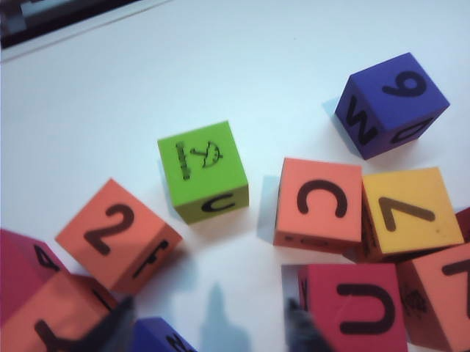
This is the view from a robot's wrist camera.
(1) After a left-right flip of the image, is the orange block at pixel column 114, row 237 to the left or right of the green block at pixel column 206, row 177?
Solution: right
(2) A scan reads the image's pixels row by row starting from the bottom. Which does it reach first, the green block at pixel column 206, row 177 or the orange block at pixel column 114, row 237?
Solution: the orange block
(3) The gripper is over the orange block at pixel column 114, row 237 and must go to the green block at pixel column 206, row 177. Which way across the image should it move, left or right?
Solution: right
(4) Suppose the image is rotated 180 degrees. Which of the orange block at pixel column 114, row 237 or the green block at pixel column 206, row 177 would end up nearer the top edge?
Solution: the orange block
